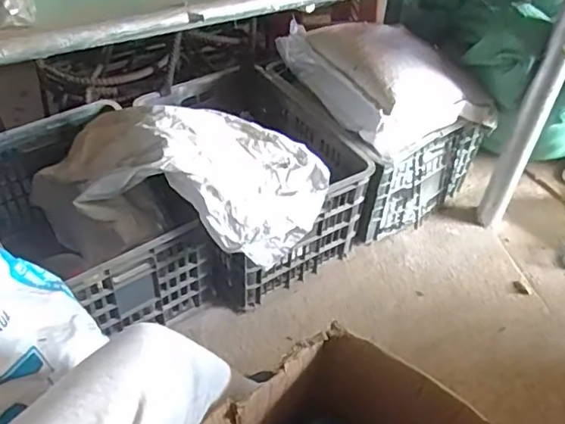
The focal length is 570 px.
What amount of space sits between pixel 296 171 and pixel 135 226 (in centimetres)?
34.3

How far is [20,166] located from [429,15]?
1.028 metres

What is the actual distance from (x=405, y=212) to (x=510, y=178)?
261 millimetres

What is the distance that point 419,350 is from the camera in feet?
3.983

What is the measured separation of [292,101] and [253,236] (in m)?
0.510

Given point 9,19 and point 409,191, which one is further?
point 409,191

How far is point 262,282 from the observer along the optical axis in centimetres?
119.6

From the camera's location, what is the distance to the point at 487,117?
4.336 feet

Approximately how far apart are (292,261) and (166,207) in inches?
11.85

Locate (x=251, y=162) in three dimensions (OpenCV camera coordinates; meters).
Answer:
(-0.063, -0.099, 1.131)

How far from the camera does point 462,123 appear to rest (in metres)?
1.295

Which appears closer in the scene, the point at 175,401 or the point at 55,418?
the point at 55,418

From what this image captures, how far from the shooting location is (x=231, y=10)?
85.7cm

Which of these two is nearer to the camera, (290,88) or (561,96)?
(561,96)

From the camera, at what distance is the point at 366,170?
1.172m

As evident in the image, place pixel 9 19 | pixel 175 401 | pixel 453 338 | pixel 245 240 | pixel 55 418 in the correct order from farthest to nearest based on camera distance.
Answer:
pixel 453 338 > pixel 245 240 > pixel 9 19 > pixel 175 401 > pixel 55 418

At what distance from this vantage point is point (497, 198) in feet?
4.598

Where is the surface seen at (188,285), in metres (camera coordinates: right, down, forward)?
(-0.190, 0.149, 1.157)

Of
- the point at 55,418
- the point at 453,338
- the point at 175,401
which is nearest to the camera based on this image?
the point at 55,418

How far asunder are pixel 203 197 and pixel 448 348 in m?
0.632

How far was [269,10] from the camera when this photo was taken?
0.876 m

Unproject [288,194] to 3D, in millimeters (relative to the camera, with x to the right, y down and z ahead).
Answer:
(12, -32, 1062)

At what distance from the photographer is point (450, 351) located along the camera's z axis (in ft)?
3.979
